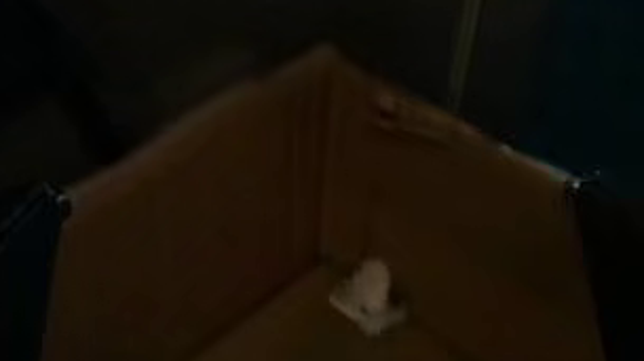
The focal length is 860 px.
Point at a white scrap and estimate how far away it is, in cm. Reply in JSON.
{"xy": [364, 296], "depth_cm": 52.9}
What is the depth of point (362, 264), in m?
0.549
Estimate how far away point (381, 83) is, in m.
0.478
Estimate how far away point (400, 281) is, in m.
0.531
